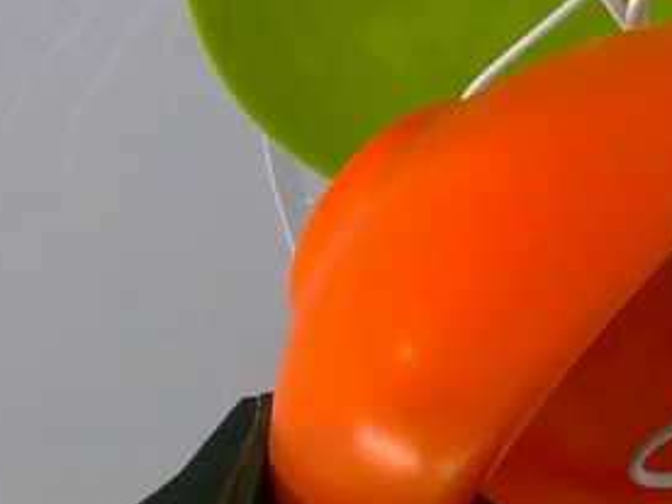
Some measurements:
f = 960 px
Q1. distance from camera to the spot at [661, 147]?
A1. About 8.7cm

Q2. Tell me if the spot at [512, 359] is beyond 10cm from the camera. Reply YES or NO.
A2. NO

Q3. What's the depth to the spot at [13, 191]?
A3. About 45.8cm

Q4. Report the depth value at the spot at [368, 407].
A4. About 8.5cm

